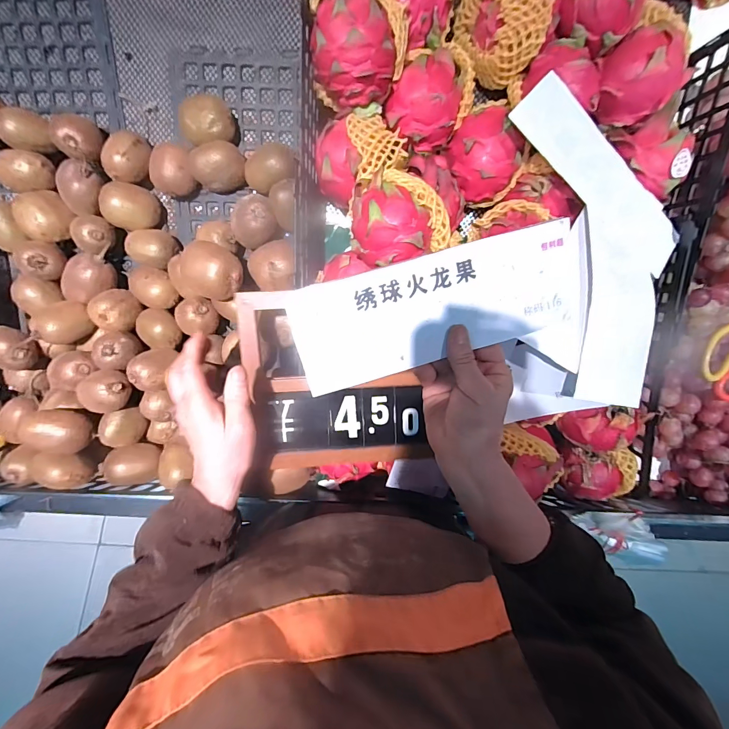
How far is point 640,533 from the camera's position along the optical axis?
514 mm

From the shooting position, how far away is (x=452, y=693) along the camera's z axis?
0.635ft

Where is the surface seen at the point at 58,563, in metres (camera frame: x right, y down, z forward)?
(-1.415, 0.920, 1.692)

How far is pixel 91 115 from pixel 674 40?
2.347 ft

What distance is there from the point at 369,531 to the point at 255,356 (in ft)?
0.724

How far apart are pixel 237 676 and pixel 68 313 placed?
0.482 m

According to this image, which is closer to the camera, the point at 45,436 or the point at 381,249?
the point at 381,249

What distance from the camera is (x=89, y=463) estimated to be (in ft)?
1.592

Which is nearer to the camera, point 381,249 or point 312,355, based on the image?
point 312,355

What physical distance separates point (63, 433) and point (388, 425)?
40.7cm

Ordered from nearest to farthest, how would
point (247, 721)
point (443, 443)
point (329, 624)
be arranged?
point (247, 721)
point (329, 624)
point (443, 443)

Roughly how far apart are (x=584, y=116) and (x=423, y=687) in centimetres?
54.3

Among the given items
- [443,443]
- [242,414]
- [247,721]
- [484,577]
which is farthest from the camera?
[242,414]

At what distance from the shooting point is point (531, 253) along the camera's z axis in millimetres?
312

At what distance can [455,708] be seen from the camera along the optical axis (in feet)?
0.613

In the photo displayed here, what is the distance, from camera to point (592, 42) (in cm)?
41.2

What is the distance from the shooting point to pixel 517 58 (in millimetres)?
417

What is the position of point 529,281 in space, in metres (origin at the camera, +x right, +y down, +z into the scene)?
(0.144, -0.072, 0.319)

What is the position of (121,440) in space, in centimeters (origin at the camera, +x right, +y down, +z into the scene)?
(-33.3, 10.4, 50.1)

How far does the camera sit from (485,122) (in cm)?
43.0

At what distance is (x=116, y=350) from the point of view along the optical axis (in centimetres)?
47.0

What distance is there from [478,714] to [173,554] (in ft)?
0.843
